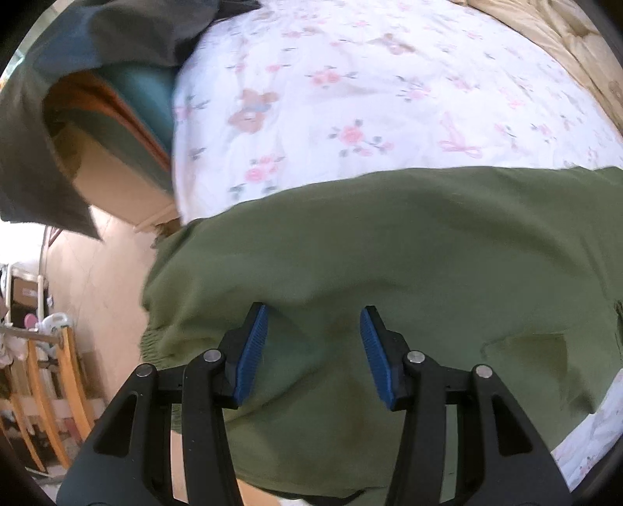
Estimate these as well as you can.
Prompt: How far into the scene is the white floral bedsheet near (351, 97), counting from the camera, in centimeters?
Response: 20.8 cm

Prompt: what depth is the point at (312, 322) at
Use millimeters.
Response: 122 mm

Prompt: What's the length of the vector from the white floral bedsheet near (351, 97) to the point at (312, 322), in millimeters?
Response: 217 mm

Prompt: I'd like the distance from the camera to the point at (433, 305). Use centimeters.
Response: 12.8 cm

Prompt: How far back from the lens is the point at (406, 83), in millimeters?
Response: 208 mm

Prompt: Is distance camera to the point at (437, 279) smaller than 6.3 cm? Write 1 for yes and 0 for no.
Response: 0

